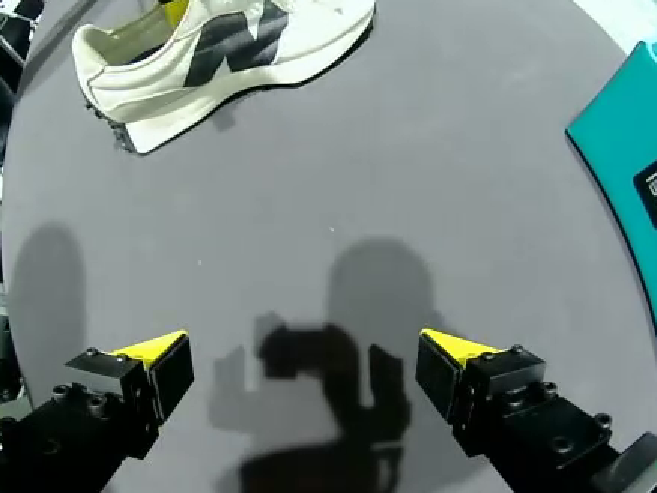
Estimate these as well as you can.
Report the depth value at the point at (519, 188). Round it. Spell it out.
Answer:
twenty-three centimetres
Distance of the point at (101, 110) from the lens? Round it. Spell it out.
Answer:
nineteen centimetres
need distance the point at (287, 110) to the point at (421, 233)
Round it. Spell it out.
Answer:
fifteen centimetres
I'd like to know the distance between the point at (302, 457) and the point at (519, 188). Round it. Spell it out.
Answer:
twenty-seven centimetres
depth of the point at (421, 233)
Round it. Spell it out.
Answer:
twenty-two centimetres
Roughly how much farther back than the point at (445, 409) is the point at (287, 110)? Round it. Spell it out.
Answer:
sixteen centimetres
